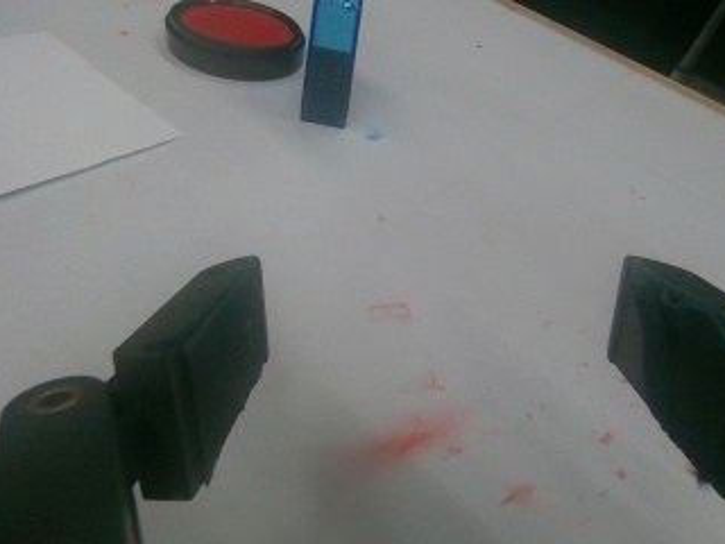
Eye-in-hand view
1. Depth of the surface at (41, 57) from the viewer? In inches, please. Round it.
Approx. 9in
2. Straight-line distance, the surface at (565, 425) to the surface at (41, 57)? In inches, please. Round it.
Approx. 10in
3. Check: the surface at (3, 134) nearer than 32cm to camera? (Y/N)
Y
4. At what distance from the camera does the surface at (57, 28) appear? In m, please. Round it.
Approx. 0.25m
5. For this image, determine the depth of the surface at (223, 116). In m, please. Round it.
Approx. 0.22m
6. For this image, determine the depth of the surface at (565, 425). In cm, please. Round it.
Approx. 14cm
